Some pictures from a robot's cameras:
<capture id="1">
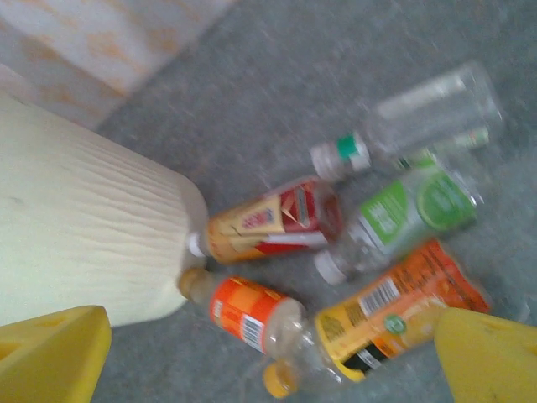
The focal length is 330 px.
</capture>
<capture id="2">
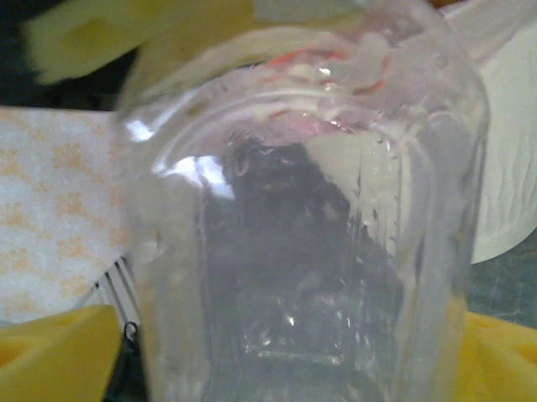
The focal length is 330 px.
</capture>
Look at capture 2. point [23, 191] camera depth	566 millimeters
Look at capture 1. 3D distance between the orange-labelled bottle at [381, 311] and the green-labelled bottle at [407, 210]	82 millimeters
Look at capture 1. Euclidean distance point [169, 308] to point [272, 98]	311 millimeters
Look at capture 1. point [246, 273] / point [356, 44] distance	306 millimeters
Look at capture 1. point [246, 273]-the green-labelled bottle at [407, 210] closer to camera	the green-labelled bottle at [407, 210]
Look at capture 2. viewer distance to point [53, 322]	79 millimeters
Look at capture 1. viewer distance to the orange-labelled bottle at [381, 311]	254 millimeters
